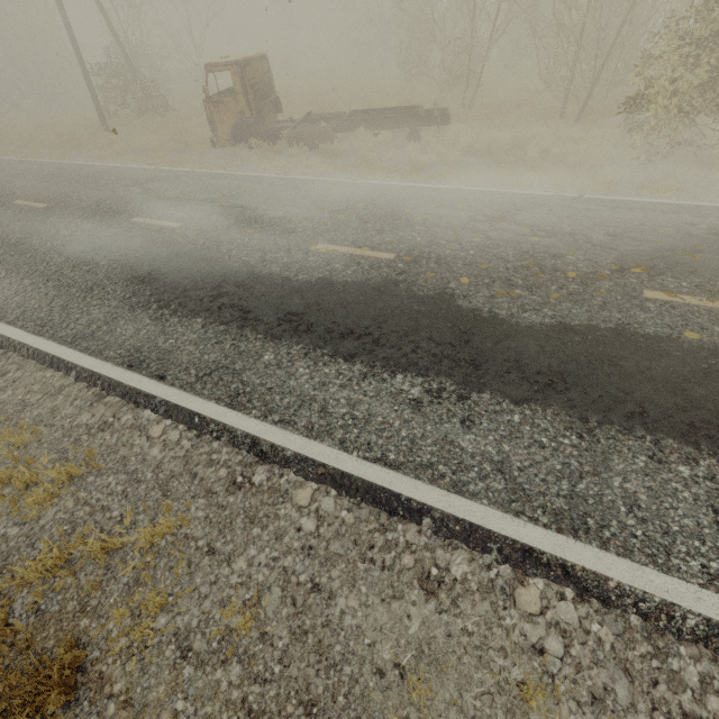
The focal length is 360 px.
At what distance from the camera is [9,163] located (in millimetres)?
14195

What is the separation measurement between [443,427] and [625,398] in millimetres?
1850

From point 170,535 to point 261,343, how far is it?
2.40 meters

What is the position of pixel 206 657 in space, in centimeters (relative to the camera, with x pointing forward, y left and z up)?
(262, 112, -217)

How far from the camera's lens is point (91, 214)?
8836 mm

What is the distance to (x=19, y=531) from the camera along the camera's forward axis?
344cm

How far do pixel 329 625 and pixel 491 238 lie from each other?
588 centimetres

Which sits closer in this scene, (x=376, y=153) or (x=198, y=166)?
(x=376, y=153)

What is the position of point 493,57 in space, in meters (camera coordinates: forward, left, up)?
(21.62, -8.08, 18.14)

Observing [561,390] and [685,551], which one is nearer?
[685,551]

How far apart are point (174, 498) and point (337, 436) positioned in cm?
170

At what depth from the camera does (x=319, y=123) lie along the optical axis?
39.7 ft

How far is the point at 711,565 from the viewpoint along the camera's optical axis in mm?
2596

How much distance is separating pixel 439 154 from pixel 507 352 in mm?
8612

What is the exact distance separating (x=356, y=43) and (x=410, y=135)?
21.1 metres

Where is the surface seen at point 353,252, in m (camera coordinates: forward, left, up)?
(6.22, 0.11, 1.86)

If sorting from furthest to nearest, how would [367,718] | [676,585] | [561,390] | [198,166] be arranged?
[198,166] > [561,390] > [676,585] > [367,718]

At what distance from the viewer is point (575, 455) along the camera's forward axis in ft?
10.7

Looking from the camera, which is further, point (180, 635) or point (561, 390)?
point (561, 390)

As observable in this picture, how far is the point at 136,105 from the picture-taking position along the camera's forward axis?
18250 millimetres

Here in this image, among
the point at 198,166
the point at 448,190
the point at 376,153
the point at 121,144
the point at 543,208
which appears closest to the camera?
the point at 543,208

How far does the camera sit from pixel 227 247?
22.4 feet
